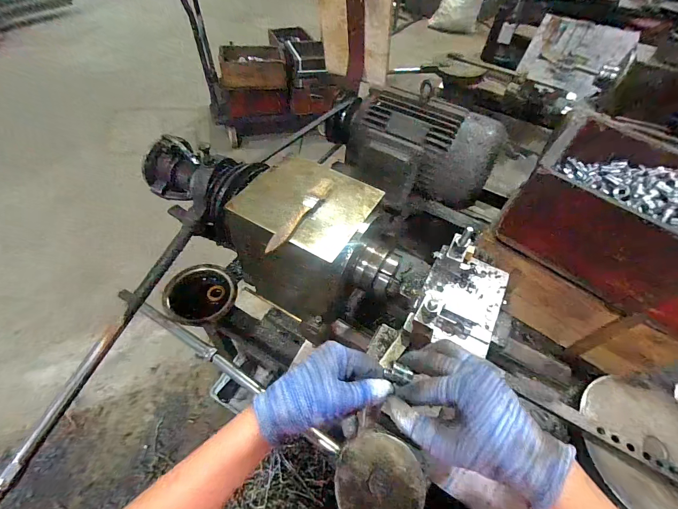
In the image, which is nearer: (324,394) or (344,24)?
(324,394)

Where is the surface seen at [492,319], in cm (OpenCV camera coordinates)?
(22.3, 9.5, 46.9)

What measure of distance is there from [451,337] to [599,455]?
0.233 metres

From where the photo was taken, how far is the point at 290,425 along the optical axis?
27.4 cm

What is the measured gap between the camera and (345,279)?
549 millimetres

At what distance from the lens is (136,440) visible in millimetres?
1134

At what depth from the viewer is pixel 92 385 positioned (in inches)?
42.36

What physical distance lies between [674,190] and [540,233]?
0.634 feet

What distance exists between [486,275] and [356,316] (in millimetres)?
221

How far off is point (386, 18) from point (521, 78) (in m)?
0.627

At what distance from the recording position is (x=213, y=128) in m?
2.156

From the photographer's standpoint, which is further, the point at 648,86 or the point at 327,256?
the point at 648,86

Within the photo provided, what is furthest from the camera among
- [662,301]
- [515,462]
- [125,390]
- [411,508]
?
[125,390]

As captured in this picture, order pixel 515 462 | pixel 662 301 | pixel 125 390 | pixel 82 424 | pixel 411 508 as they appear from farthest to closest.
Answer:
pixel 125 390 > pixel 82 424 > pixel 662 301 > pixel 411 508 > pixel 515 462

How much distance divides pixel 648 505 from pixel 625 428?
83 millimetres

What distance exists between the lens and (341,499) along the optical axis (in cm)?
35.5

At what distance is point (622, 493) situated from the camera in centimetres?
39.8

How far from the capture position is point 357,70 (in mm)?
891

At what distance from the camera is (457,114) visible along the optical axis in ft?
2.113

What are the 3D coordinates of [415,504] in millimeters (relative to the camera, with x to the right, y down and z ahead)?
(84, 272, 352)

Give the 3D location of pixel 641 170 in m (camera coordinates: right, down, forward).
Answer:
(0.519, -0.144, 0.554)

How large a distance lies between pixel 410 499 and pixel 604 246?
0.477 metres

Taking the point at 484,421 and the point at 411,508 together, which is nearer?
the point at 484,421
